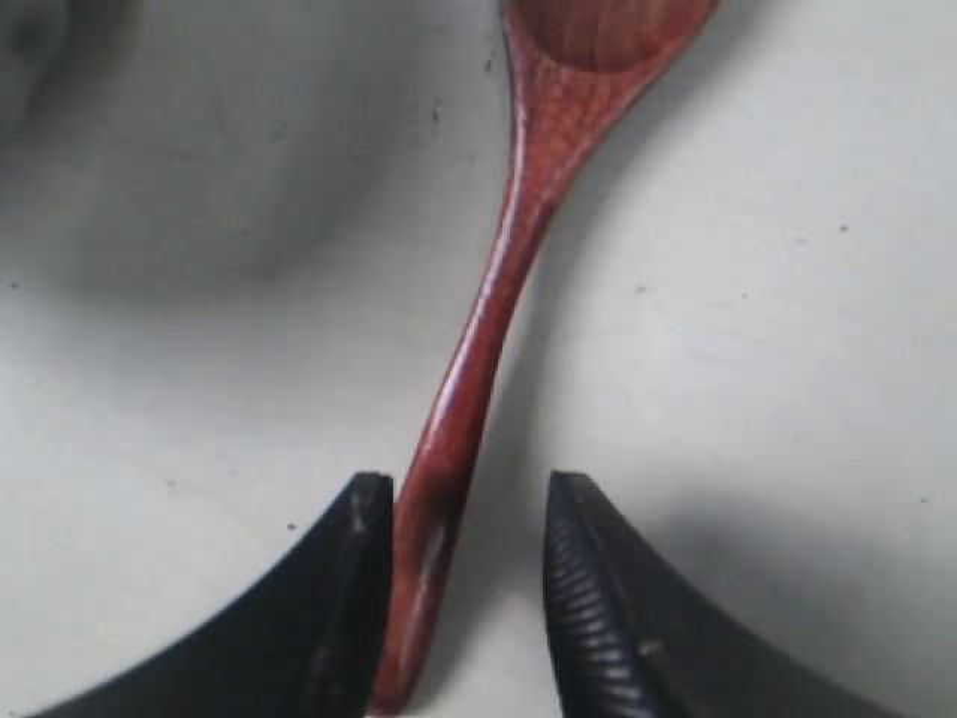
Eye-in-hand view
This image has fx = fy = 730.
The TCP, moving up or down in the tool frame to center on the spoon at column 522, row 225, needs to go 4 cm up.
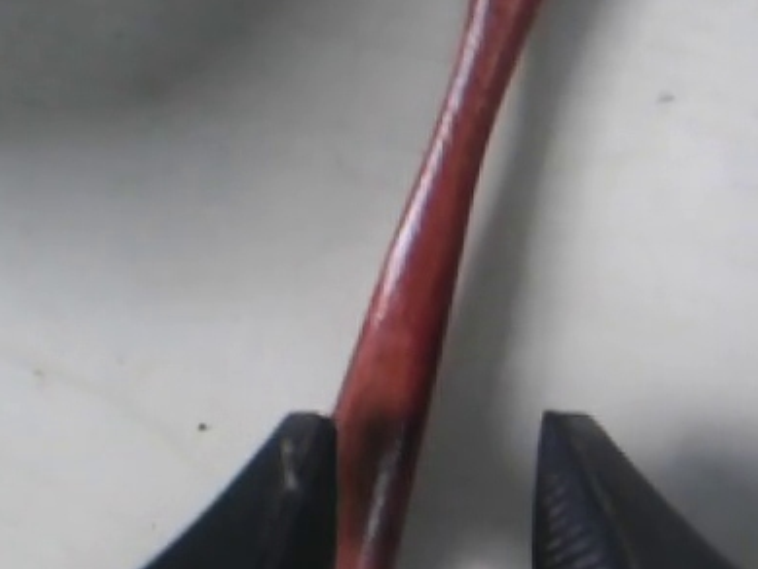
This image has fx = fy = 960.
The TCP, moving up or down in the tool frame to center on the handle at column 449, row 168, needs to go 3 cm up.
